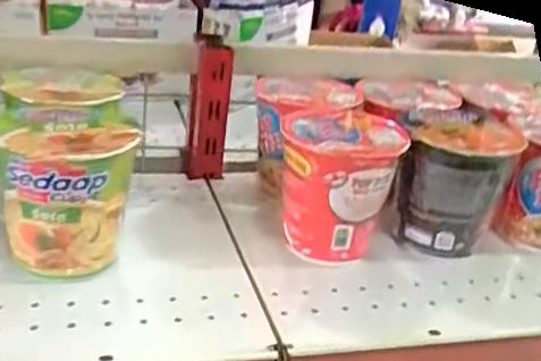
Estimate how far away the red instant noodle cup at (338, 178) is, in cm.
58.8
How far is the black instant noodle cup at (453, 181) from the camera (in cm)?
61.6
